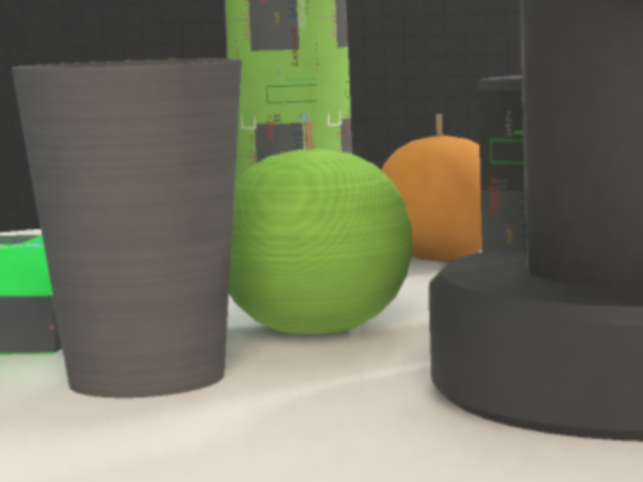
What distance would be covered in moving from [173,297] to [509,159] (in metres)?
0.13

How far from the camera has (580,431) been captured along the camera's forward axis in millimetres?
401

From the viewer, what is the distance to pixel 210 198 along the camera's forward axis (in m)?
0.47

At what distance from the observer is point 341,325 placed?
53.9 centimetres

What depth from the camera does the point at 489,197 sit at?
0.54 meters

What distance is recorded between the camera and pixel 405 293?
62.9 centimetres

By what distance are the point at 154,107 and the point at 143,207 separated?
0.095 ft

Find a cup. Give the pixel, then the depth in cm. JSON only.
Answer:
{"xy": [136, 216], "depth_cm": 45.9}

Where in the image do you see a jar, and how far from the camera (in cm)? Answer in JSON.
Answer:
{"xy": [288, 43], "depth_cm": 82.1}

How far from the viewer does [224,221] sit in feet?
1.57

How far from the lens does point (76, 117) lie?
1.489 feet

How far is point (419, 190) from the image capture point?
67.9cm

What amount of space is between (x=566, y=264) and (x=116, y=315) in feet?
0.44

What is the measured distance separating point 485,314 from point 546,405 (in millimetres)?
30

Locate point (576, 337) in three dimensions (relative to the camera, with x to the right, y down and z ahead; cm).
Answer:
(6.4, 2.4, 39.7)

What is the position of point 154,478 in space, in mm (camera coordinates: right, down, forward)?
(-40, 58, 387)
